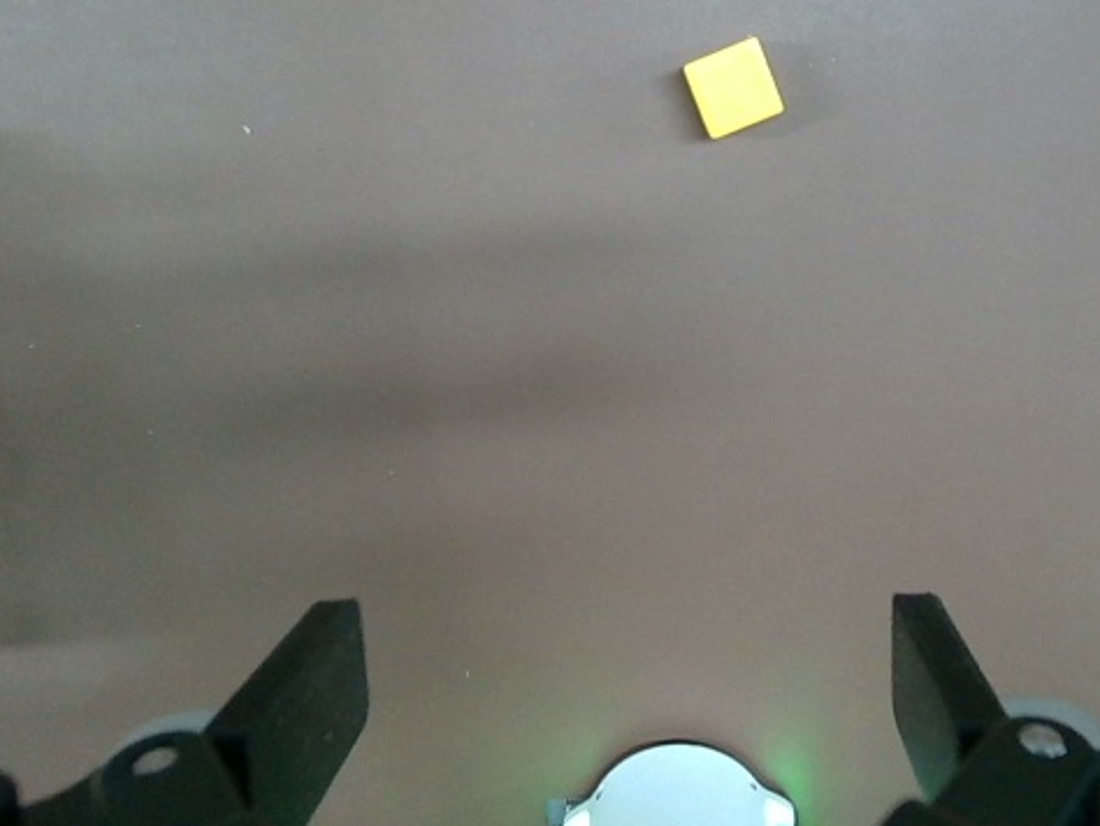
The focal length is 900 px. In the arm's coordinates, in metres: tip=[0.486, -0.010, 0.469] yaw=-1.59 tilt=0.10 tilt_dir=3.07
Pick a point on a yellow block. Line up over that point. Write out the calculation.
Yellow block: at (732, 82)
Going straight down, the gripper lands at: (668, 225)
Gap right in the image ≈ 0.042 m
Gap up in the image ≈ 0.097 m
Image right, in the arm's axes = (cos(yaw), sin(yaw)) = (cos(-1.59), sin(-1.59)) = (-0.019, -1.000)
Image up, in the arm's axes = (-sin(yaw), cos(yaw)) = (1.000, -0.019)
Move = gap right · image right + gap up · image up = 0.042 · (-0.019, -1.000) + 0.097 · (1.000, -0.019) = (0.096, -0.044) m
Target = tip + move = (0.486, -0.010) + (0.096, -0.044) = (0.582, -0.054) m
Distance to move = √(0.096² + (-0.044)²) = 0.106 m
Lined up before the move (within 0.02 m)? 0.106 ≥ 0.02, so no
